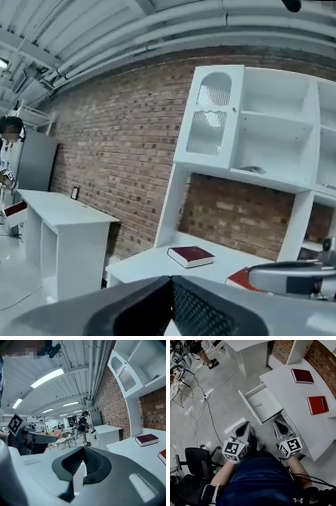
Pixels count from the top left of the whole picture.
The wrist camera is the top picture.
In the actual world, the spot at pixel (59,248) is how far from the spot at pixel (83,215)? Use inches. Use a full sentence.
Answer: From the spot at pixel (59,248) to the spot at pixel (83,215) it is 14.7 in.
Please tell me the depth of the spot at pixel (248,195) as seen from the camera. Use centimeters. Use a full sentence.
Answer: The z-distance from the camera to the spot at pixel (248,195) is 90.9 cm.
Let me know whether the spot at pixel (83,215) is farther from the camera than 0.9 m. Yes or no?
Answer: Yes.
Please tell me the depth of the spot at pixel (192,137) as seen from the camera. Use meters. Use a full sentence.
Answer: The spot at pixel (192,137) appears at a camera distance of 0.831 m.
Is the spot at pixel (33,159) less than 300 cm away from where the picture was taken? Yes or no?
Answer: Yes.
